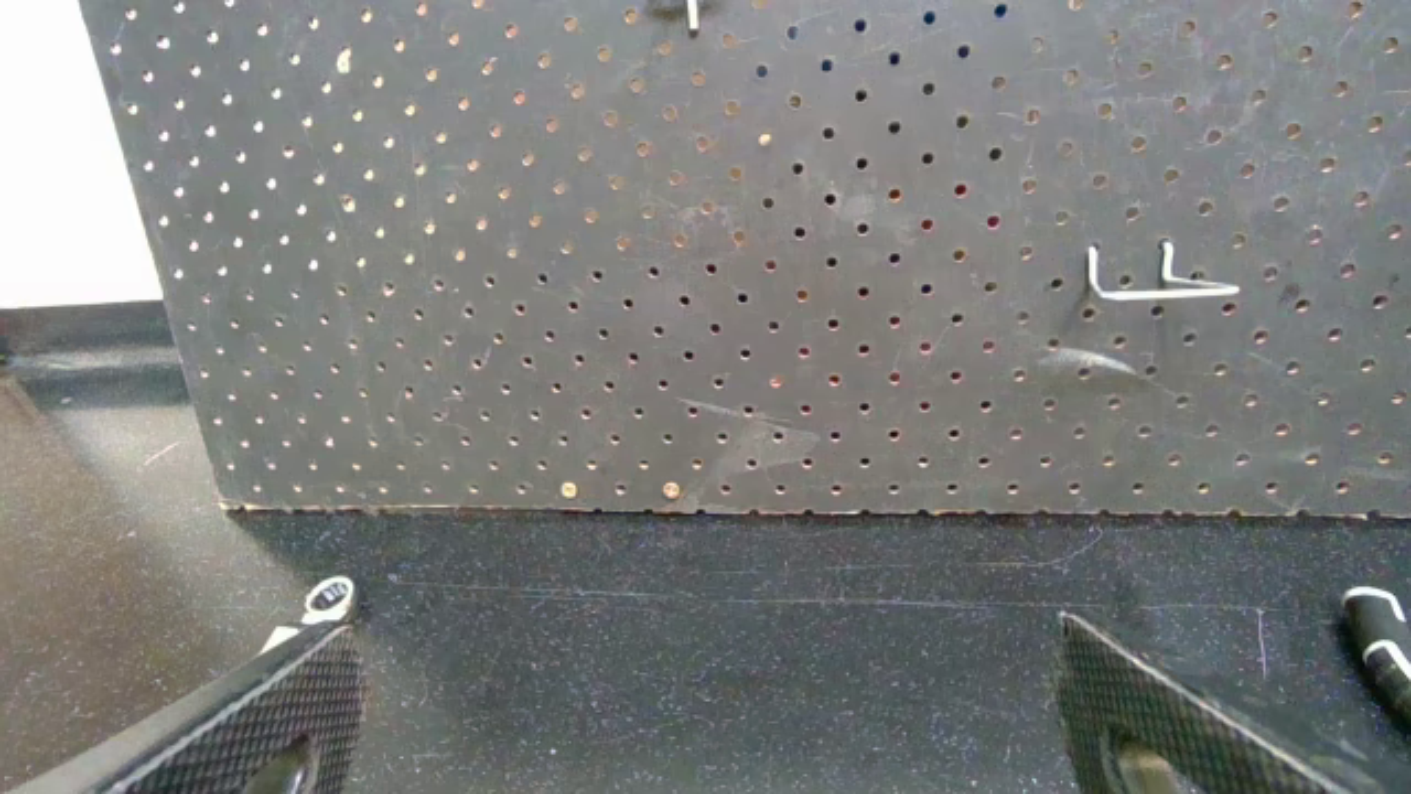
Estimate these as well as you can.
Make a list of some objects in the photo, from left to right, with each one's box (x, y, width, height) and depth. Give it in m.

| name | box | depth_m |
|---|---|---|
| black pegboard | [84, 0, 1327, 514] | 0.303 |
| white metal pegboard hook | [1087, 238, 152, 64] | 0.280 |

